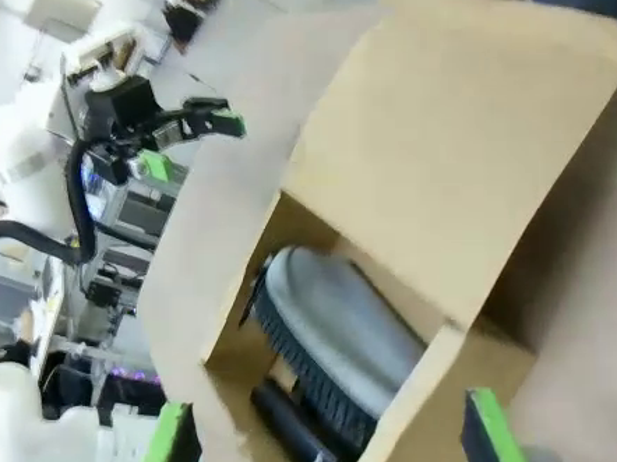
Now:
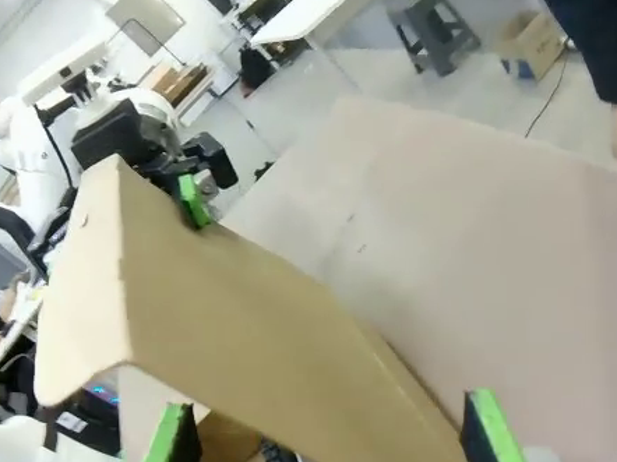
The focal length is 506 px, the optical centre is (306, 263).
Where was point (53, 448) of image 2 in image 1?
[111, 427]
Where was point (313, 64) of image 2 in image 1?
[234, 2]
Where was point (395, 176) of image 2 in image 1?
[326, 81]
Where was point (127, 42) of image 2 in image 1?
[53, 41]
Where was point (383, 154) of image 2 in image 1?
[310, 65]
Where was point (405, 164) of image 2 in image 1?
[331, 68]
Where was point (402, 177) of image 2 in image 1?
[332, 81]
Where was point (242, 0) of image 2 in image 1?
out of view
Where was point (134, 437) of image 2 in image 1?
[175, 386]
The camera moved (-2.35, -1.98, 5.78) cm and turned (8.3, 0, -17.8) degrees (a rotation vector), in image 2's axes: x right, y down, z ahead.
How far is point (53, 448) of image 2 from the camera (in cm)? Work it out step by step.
Same point in image 1: (111, 427)
Lens distortion: too large to triangulate
Depth by eye ≈ 66.0 cm
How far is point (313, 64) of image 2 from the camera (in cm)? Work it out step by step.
Same point in image 1: (234, 2)
Lens distortion: too large to triangulate
Depth by eye ≈ 386.9 cm
